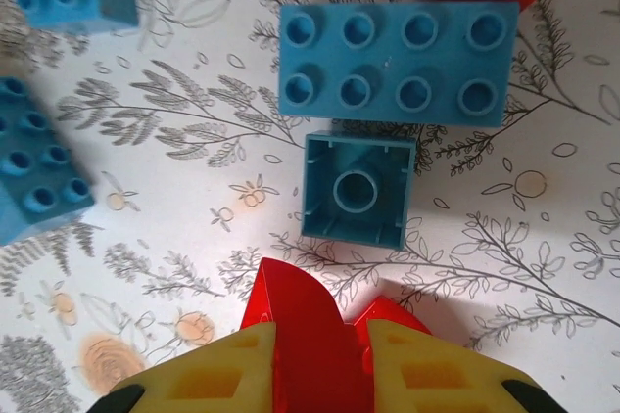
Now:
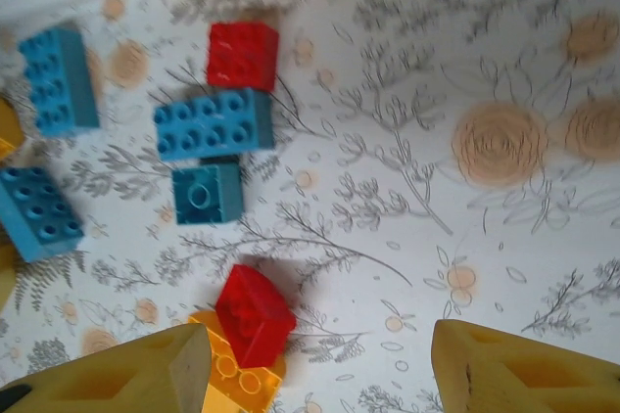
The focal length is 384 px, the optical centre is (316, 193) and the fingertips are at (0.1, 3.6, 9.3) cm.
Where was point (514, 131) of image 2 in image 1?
out of view
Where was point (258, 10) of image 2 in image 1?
out of view
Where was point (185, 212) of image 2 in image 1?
[319, 214]
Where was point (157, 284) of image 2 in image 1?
[219, 295]
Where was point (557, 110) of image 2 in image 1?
out of view
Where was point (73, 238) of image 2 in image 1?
[80, 208]
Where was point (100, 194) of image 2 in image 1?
[129, 142]
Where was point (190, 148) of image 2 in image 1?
[359, 102]
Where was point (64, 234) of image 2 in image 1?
[65, 203]
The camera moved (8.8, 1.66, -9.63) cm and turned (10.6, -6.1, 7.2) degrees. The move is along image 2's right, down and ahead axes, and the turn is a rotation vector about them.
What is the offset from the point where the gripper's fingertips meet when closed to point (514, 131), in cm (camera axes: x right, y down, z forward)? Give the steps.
In image 1: out of view, so can't triangulate
Depth by eye ≈ 17.2 cm
Right of the camera = (x - centre x) · depth / focal length = (514 - 316) · 17.2 / 384 = 8.9 cm
Down from the camera = (y - centre y) · depth / focal length = (131 - 193) · 17.2 / 384 = -2.8 cm
From the fingertips = (right, down, depth) - fingertips = (8.9, -2.8, 17.2) - (0.1, 3.6, 9.3) = (8.8, -6.4, 7.9) cm
Is that point where the fingertips would close? no
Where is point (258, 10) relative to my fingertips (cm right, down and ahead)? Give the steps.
In image 1: out of view, so can't triangulate
Depth by eye ≈ 20.7 cm
Right of the camera ≈ -3.2 cm
Down from the camera ≈ -10.0 cm
From the fingertips = (right, down, depth) - fingertips = (-3.2, -10.0, 20.7) - (0.1, 3.6, 9.3) = (-3.3, -13.6, 11.4) cm
Is that point where the fingertips would close? no
